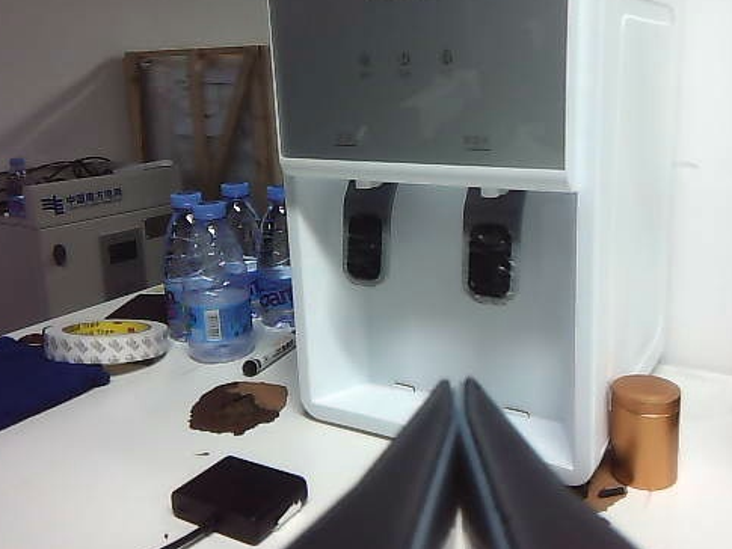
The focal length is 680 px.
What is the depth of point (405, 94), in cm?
45.4
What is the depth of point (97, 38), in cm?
222.6
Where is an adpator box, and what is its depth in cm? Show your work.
Position in the image: (242, 498)
Opposite edges: (186, 484), (292, 515)
Size in the image = sqrt((292 - 186)^2 + (515 - 484)^2) = 110 px
Actual size ≈ 7.4 cm
Depth = focal length * actual size / size in the image = 680 * 7.4 / 110 = 45.7 cm
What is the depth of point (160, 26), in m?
2.41
